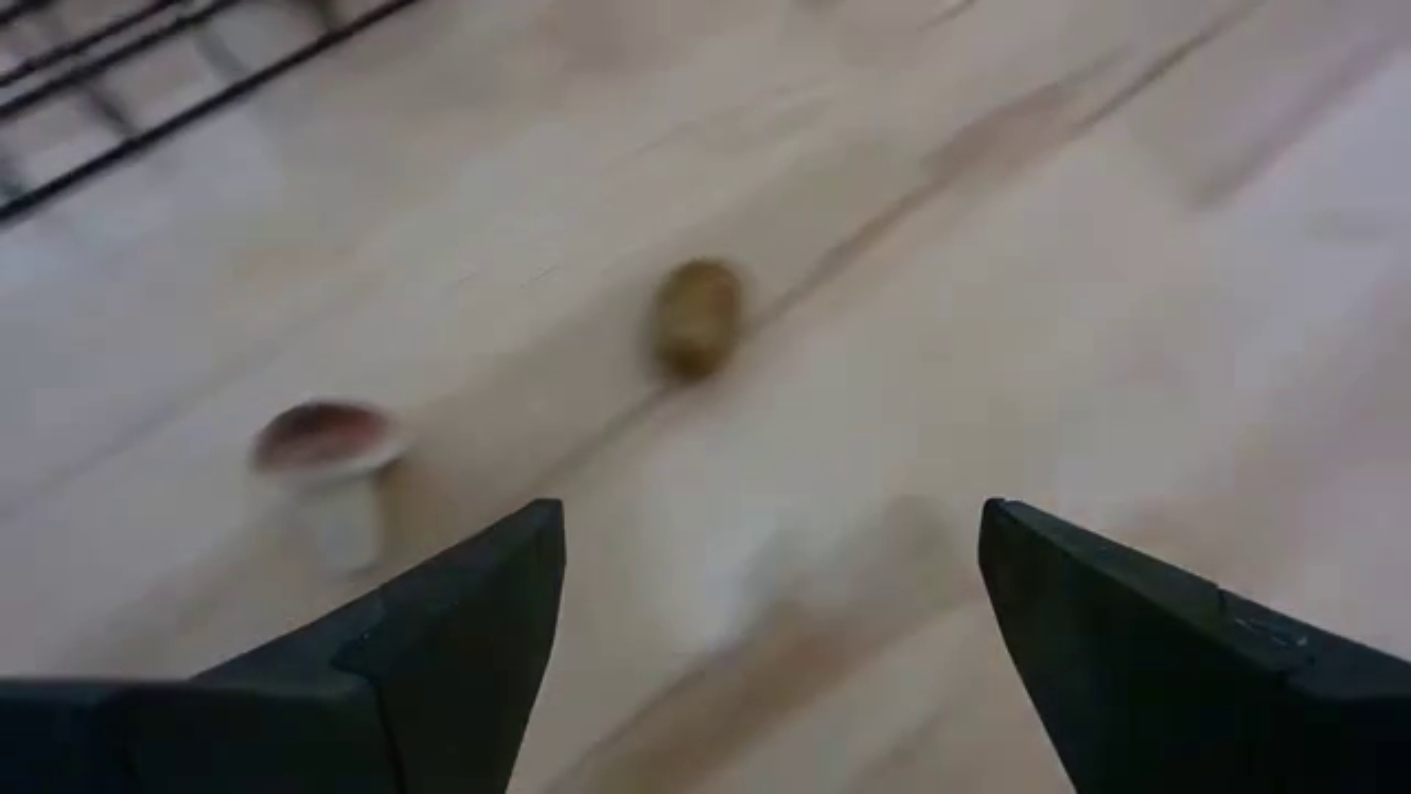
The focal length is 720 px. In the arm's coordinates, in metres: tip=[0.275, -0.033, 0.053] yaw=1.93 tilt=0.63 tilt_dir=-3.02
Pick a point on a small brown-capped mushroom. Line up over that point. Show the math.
Small brown-capped mushroom: at (697, 309)
Spot straight below the gripper: (710, 554)
Offset right in the picture ~ -0.005 m
Offset up in the picture ~ 0.057 m
Picture right, in the arm's axes = (cos(yaw), sin(yaw)) = (cos(1.93), sin(1.93)) = (-0.352, 0.936)
Picture up, in the arm's axes = (-sin(yaw), cos(yaw)) = (-0.936, -0.352)
Move = offset right * picture right + offset up * picture up = -0.005 * (-0.352, 0.936) + 0.057 * (-0.936, -0.352) = (-0.052, -0.025) m
New position = tip + move = (0.275, -0.033) + (-0.052, -0.025) = (0.223, -0.058) m
Distance to move = sqrt((-0.052)**2 + (-0.025)**2) = 0.058 m
Already lined up (within 0.02 m)? 0.058 >= 0.02, so no
